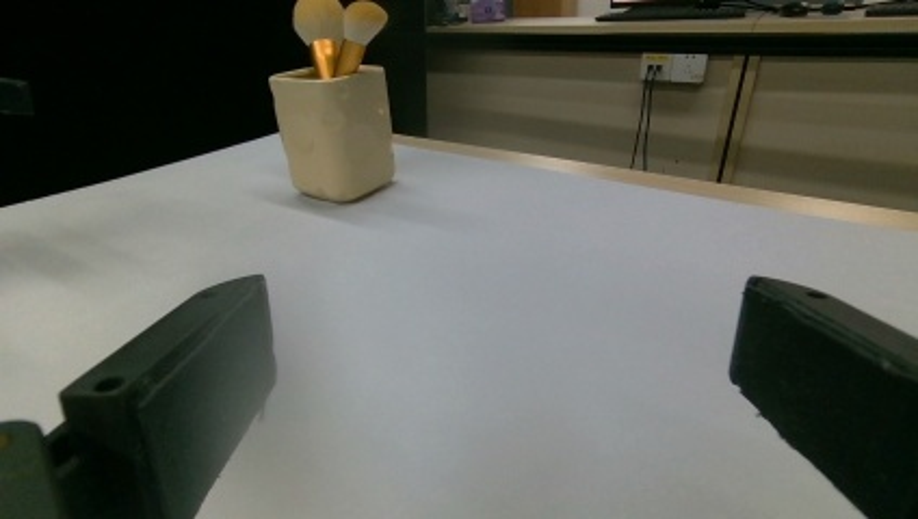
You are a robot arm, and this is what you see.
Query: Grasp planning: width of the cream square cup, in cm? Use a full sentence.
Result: From the image, the width of the cream square cup is estimated at 9.9 centimetres.
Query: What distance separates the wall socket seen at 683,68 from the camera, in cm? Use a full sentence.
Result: The distance between the camera and the wall socket seen at 683,68 comes out to 128.1 centimetres.
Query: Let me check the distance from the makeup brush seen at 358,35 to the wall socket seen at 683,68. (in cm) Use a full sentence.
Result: The direct distance between the makeup brush seen at 358,35 and the wall socket seen at 683,68 works out to 117.6 centimetres.
